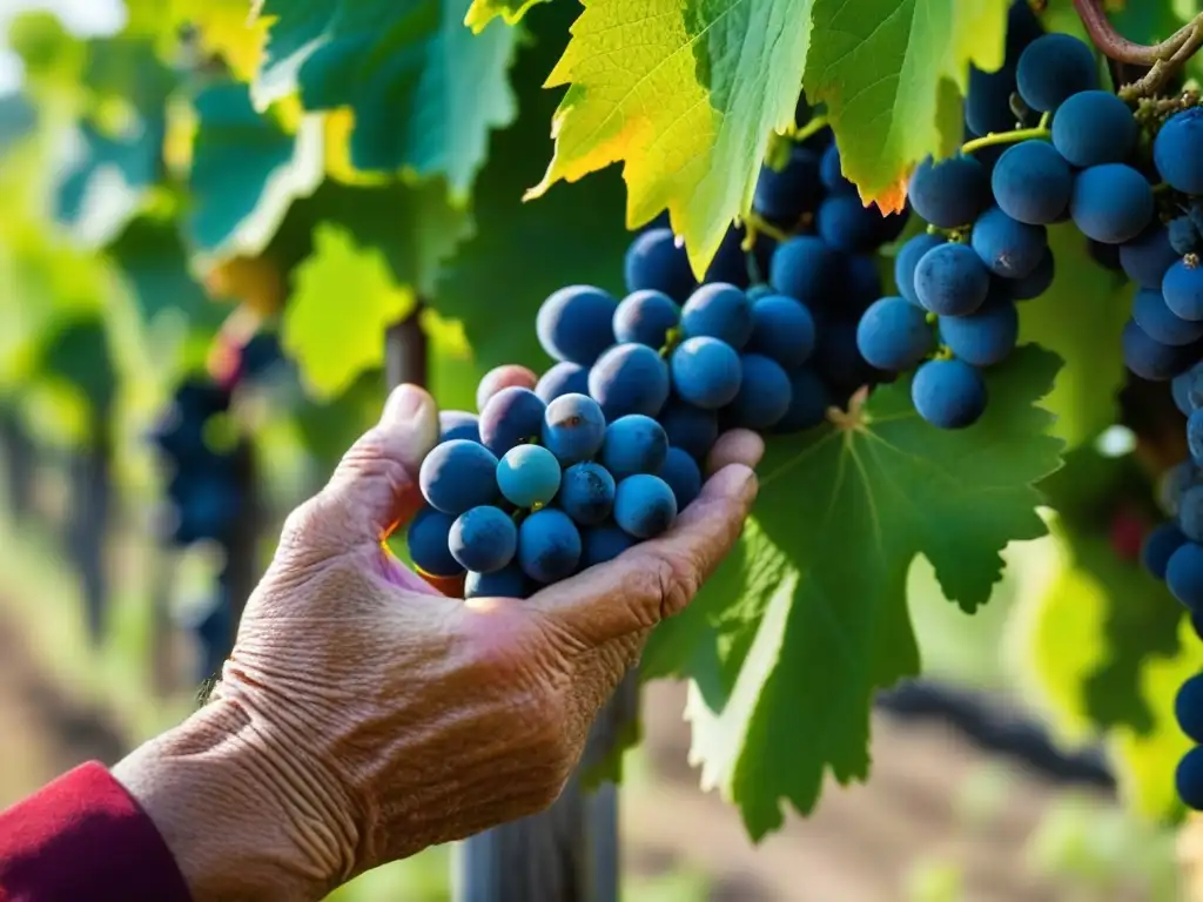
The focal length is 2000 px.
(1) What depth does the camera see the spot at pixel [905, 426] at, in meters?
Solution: I'd estimate 0.51 meters.
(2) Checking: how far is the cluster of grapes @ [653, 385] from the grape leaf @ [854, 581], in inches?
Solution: approx 4 inches
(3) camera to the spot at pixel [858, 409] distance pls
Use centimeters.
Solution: Roughly 52 centimeters from the viewpoint.
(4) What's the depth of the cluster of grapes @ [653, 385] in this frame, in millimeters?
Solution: It's 468 millimeters away.
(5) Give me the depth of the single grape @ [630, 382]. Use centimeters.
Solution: I'd say 47 centimeters.
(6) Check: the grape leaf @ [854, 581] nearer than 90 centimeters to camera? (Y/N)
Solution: Y
